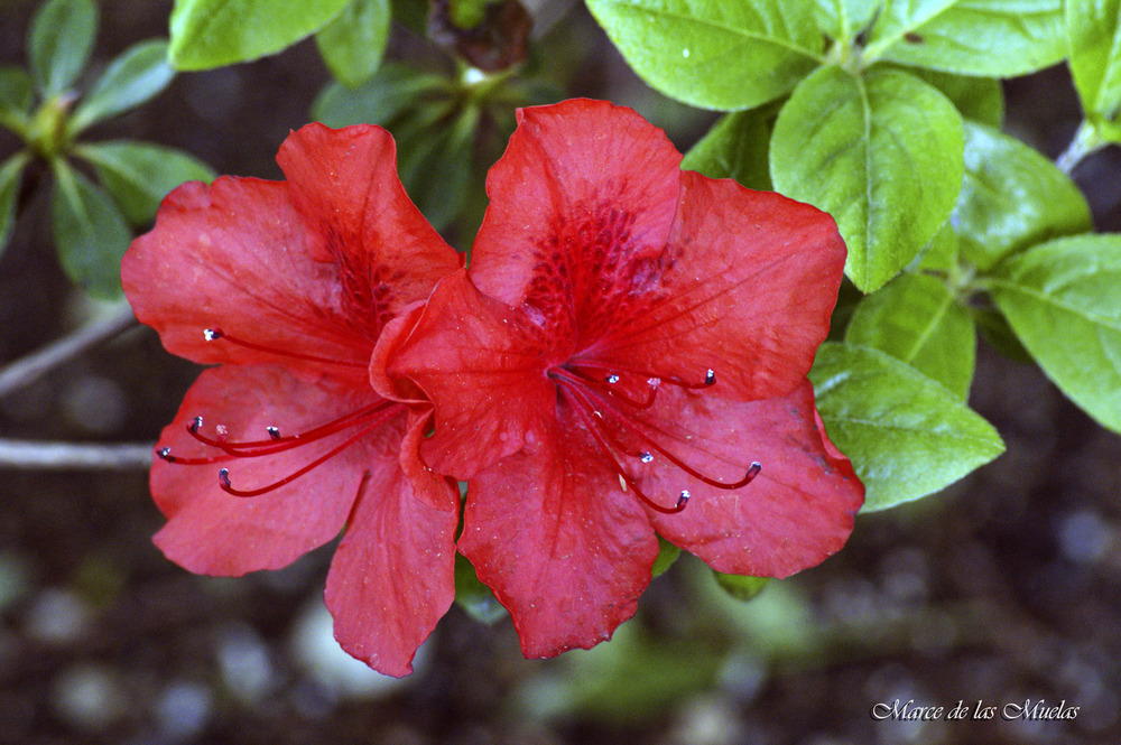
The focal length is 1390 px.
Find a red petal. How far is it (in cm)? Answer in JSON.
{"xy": [396, 562], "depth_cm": 17.6}
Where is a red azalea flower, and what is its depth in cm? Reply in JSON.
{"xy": [628, 374], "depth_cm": 18.4}
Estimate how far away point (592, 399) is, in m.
0.183
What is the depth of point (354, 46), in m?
0.221
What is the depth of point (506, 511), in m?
0.173
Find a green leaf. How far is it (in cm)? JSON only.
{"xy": [871, 164], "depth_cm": 18.4}
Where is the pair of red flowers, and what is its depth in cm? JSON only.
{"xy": [492, 381], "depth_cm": 16.9}
